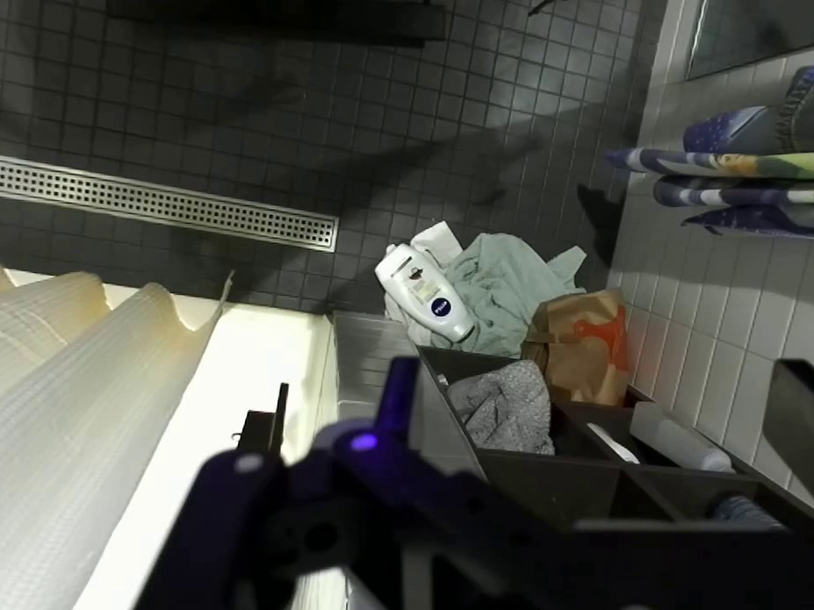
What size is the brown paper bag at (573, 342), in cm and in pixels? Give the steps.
Actual size ≈ 20.4 cm
Endpoints: (572, 295), (576, 400)
Apparent size = sqrt((576 - 572)^2 + (400 - 295)^2) = 105 px
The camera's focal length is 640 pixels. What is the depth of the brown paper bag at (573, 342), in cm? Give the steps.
Depth = focal length * actual size / apparent size = 640 * 20.4 / 105 = 124.3 cm
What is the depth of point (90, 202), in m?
1.199
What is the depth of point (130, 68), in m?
1.175
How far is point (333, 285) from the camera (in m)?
1.339
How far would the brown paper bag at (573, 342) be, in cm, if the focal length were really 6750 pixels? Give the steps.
Depth = focal length * actual size / apparent size = 6750 * 20.4 / 105 = 1311.4 cm
